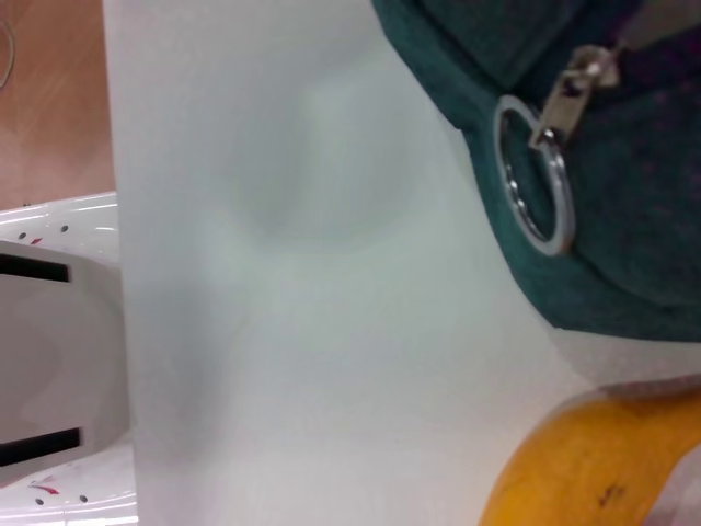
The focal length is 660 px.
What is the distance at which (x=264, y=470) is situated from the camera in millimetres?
224

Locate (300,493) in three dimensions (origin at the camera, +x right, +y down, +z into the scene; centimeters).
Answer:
(-1.9, 7.6, 22.2)

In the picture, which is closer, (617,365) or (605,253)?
(605,253)

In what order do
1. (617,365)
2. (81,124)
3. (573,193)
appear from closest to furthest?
(573,193) < (617,365) < (81,124)

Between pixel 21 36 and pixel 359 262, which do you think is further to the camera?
pixel 21 36

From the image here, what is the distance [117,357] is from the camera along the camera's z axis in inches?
26.33

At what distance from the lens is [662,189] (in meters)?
0.096

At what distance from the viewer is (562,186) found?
113 millimetres

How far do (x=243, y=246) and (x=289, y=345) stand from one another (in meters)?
0.038

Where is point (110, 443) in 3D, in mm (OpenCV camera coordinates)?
(-234, 169, 633)

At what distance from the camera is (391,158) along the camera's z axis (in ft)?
0.736

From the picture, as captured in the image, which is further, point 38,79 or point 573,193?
point 38,79

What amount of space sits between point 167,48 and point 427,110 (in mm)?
97

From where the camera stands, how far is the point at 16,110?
1250 millimetres

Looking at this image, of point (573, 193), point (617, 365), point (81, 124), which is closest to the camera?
point (573, 193)

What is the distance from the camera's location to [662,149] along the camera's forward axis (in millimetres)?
92

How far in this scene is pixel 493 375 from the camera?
213 mm

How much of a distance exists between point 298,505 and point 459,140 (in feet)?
0.435

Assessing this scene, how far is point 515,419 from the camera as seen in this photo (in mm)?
211

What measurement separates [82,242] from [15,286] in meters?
0.152

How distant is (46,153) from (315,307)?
46.22 inches

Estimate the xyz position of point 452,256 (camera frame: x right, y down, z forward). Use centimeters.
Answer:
(3.1, -0.3, 21.8)

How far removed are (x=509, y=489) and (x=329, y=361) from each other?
0.069m
